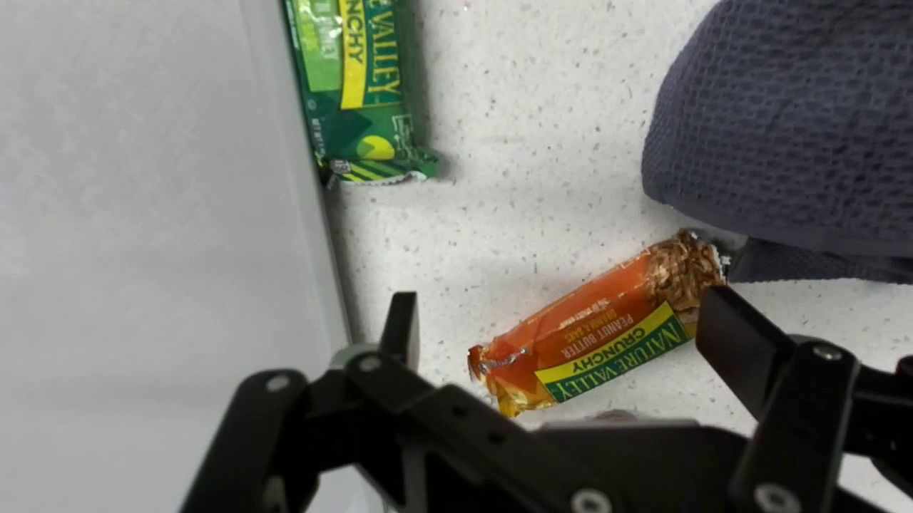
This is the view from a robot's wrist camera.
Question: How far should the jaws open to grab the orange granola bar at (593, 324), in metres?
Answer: around 0.043 m

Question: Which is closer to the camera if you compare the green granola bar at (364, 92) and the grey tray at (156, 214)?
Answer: the green granola bar

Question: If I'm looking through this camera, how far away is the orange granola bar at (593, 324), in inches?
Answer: around 9.0 in

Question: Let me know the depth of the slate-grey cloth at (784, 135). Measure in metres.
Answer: around 0.170 m

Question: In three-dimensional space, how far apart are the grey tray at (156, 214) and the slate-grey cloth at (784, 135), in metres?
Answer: around 0.249 m

